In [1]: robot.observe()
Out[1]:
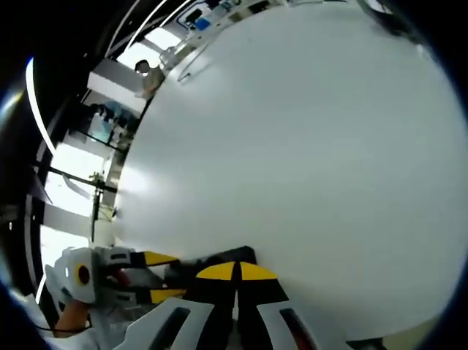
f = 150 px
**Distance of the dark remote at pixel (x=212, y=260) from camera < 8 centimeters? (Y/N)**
N

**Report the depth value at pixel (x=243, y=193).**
16.3 centimeters

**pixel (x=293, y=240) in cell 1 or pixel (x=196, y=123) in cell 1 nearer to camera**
pixel (x=293, y=240) in cell 1

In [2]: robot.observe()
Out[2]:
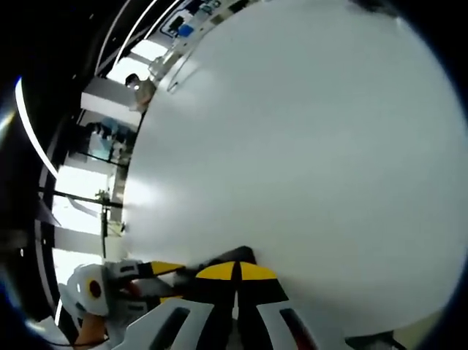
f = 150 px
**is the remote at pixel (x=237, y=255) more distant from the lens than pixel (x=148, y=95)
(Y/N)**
N

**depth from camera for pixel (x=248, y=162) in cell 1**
16.9 centimeters

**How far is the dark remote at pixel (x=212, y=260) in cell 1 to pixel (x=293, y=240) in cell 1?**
8.2 centimeters

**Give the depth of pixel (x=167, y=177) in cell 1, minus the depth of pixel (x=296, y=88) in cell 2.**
14.2 centimeters

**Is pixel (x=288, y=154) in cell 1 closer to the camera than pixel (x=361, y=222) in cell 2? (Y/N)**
N

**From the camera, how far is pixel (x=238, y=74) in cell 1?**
24.5 centimeters

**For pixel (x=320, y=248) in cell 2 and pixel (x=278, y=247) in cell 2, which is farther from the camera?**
pixel (x=278, y=247) in cell 2

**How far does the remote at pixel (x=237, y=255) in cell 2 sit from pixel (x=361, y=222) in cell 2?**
10.6 centimeters

